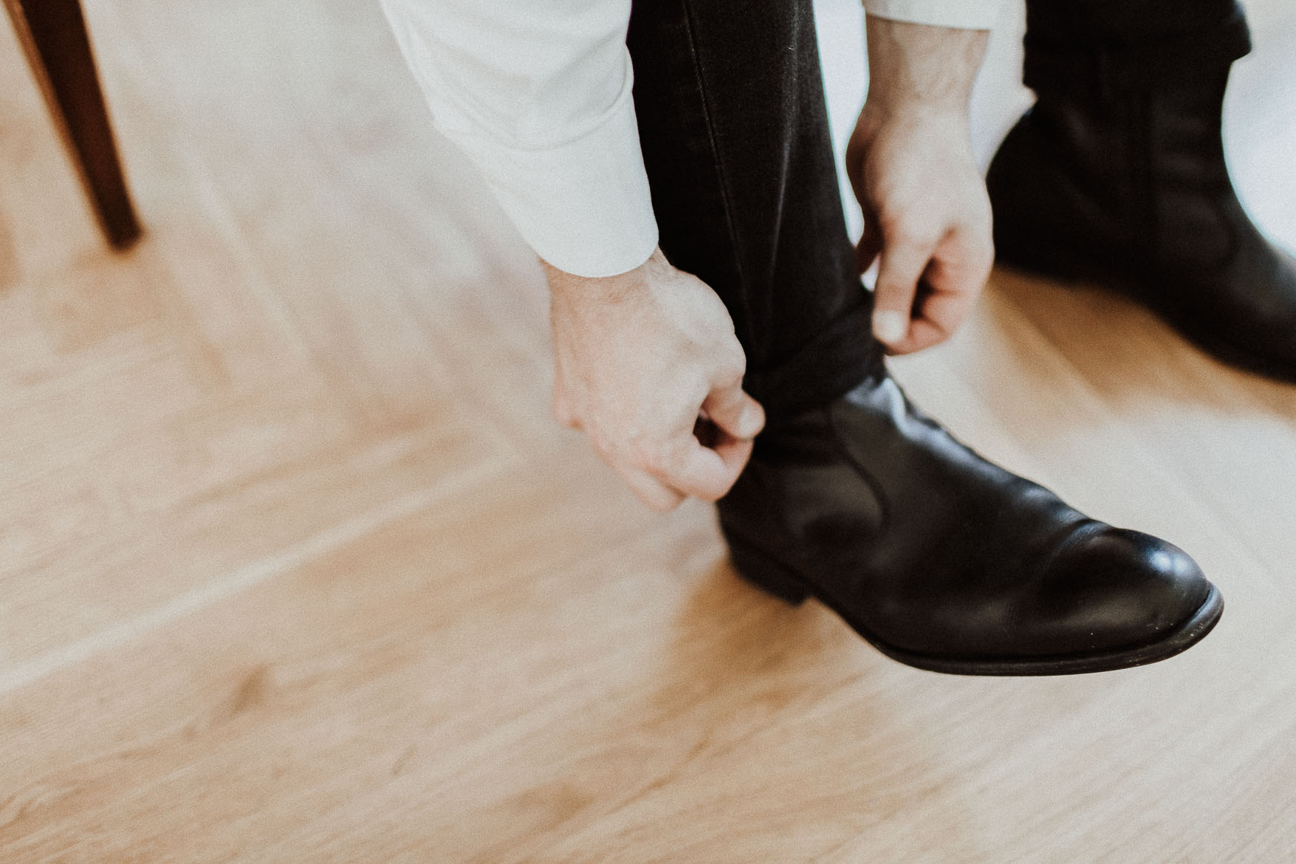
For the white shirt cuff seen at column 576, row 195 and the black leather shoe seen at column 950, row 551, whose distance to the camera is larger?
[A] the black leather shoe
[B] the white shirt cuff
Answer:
A
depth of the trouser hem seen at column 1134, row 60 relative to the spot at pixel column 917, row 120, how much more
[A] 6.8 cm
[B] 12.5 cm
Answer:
B
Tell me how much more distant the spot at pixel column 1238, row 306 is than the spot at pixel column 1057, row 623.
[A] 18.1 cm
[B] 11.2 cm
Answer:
A
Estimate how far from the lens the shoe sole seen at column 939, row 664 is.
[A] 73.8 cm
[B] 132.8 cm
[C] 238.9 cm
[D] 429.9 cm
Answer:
A
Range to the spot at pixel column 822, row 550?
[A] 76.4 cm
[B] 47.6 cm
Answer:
A
